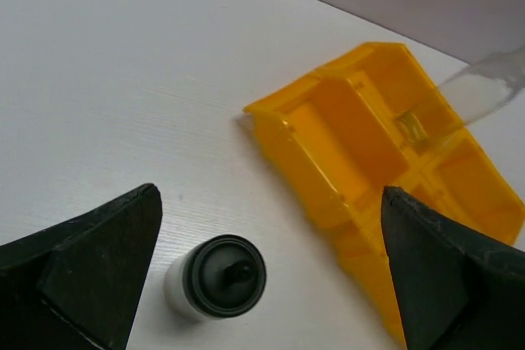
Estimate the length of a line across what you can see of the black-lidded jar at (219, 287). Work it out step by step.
Physical size: about 5.9 cm
Opposite edges: (198, 245), (234, 317)
Apparent size = sqrt((234 - 198)^2 + (317 - 245)^2) = 80 px
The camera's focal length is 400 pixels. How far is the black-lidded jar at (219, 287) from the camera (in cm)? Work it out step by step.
Distance = focal length * physical size / apparent size = 400 * 5.9 / 80 = 29.5 cm
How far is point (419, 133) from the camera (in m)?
0.533
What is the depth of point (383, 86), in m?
0.581
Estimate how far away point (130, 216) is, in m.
0.121
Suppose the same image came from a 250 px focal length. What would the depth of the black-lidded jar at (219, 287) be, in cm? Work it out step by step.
Distance = focal length * physical size / apparent size = 250 * 5.9 / 80 = 18.4 cm
